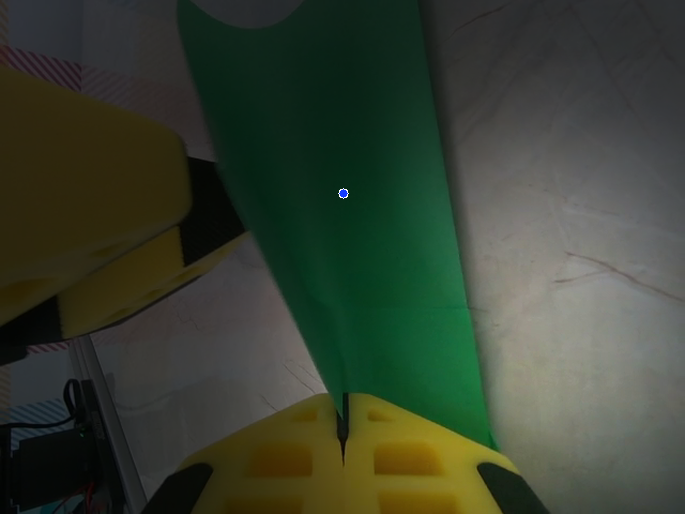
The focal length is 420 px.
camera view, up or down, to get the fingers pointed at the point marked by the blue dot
Up from the camera's view.
